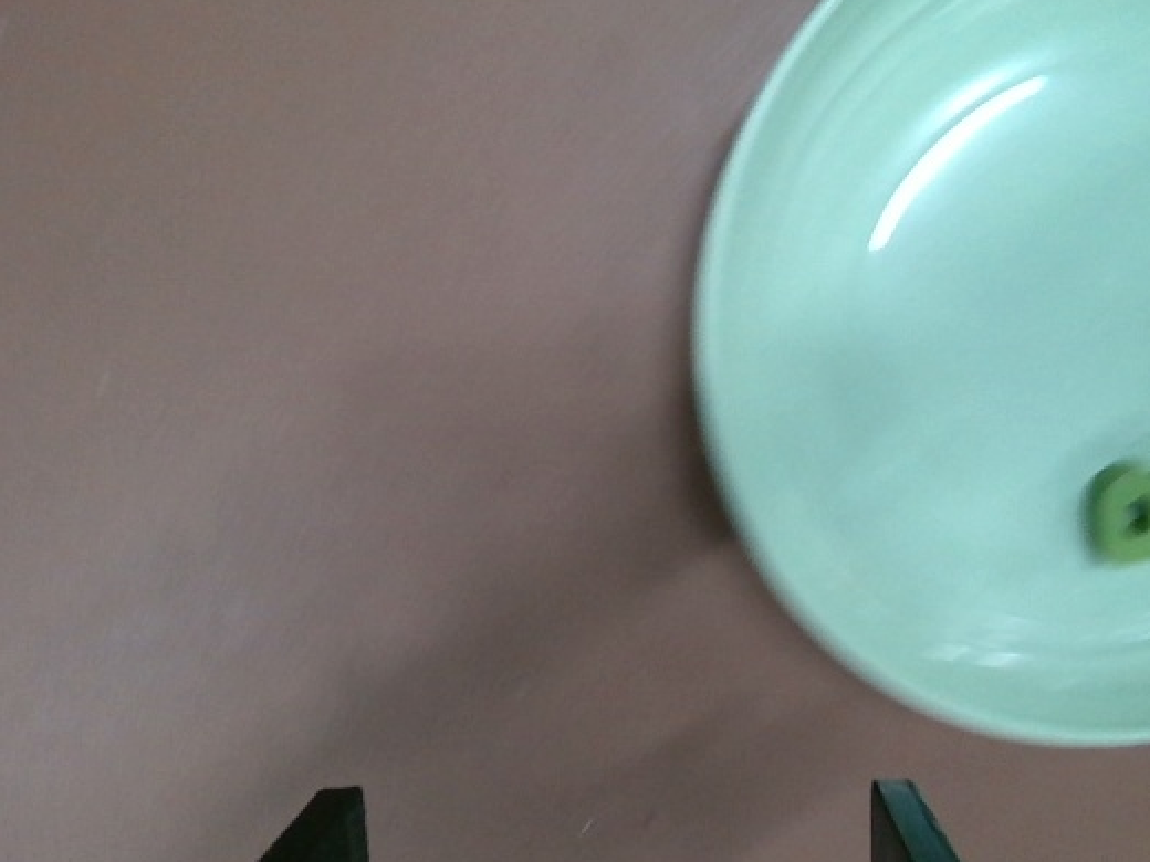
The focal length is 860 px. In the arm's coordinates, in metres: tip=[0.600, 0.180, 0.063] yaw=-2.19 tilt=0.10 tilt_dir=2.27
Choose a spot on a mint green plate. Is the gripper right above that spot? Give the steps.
Mint green plate: at (996, 158)
Going straight down, the gripper lands at: (638, 657)
Offset right in the image ≈ 0.088 m
Offset up in the image ≈ 0.125 m
Image right, in the arm's axes = (cos(yaw), sin(yaw)) = (cos(-2.19), sin(-2.19)) = (-0.580, -0.814)
Image up, in the arm's axes = (-sin(yaw), cos(yaw)) = (0.814, -0.580)
Move = offset right * image right + offset up * image up = 0.088 * (-0.580, -0.814) + 0.125 * (0.814, -0.580) = (0.051, -0.144) m
Target = tip + move = (0.600, 0.180) + (0.051, -0.144) = (0.651, 0.036) m
Distance to move = sqrt(0.051^2 + (-0.144)^2) = 0.153 m
Lined up (within 0.02 m)? 0.153 >= 0.02, so no
